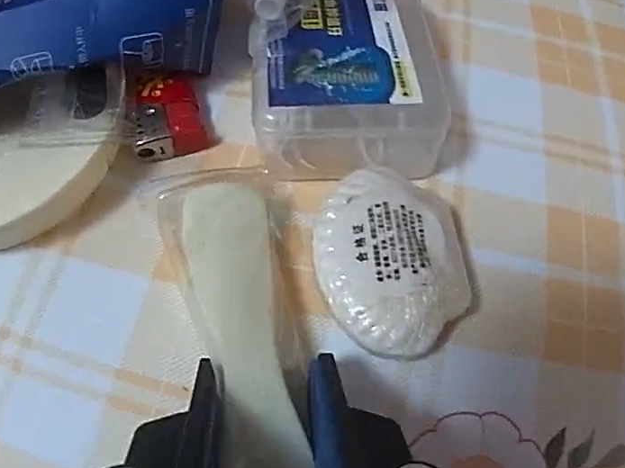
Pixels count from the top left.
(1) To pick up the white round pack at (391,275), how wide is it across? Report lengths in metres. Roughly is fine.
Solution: 0.04
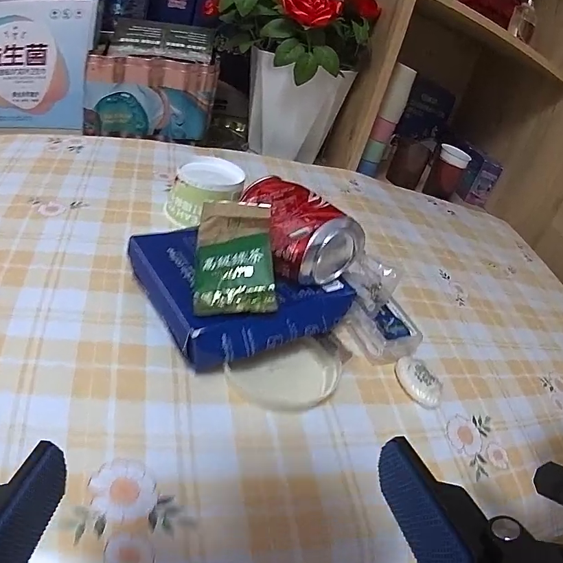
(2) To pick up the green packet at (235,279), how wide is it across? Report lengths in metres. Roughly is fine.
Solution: 0.05
